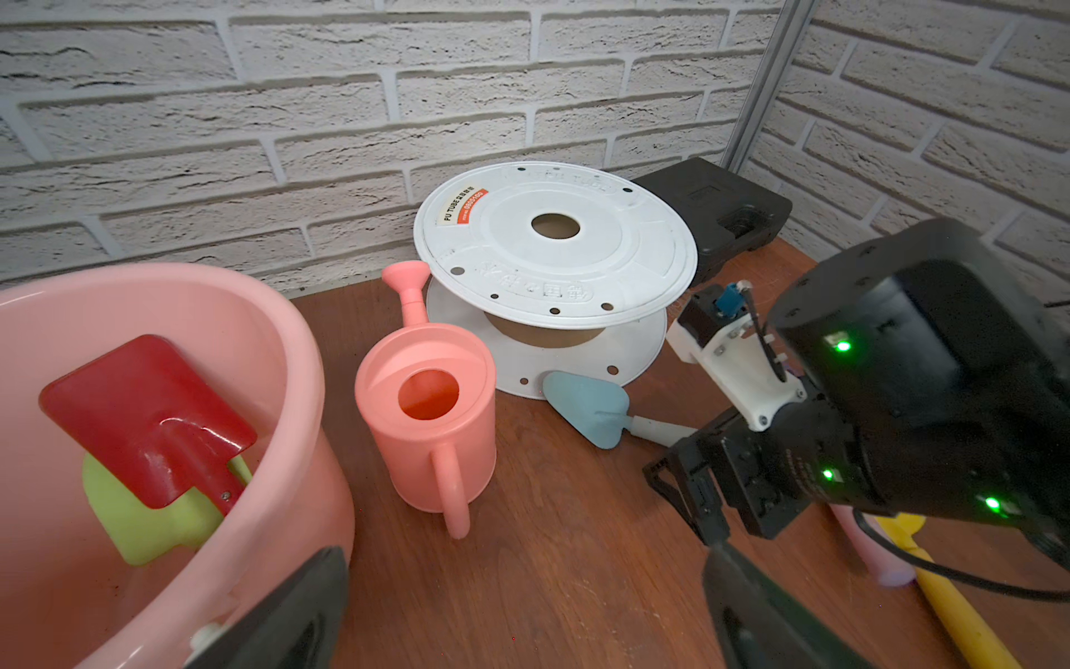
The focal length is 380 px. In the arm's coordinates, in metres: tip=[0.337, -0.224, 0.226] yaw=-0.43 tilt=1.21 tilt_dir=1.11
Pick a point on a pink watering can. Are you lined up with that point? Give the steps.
Pink watering can: at (425, 374)
Spot straight below the gripper: (499, 655)
Gap right in the picture ≈ -0.062 m
Gap up in the picture ≈ 0.135 m
Picture right, in the arm's axes = (cos(yaw), sin(yaw)) = (cos(-0.43), sin(-0.43)) = (0.909, -0.417)
Picture up, in the arm's axes = (-sin(yaw), cos(yaw)) = (0.417, 0.909)
Move = gap right × picture right + gap up × picture up = -0.062 × (0.909, -0.417) + 0.135 × (0.417, 0.909) = (0.000, 0.149) m
Goal = tip + move = (0.337, -0.224) + (0.000, 0.149) = (0.337, -0.075) m
Distance to move = √(0.000² + 0.149²) = 0.149 m
Lined up (within 0.02 m)? 0.149 ≥ 0.02, so no
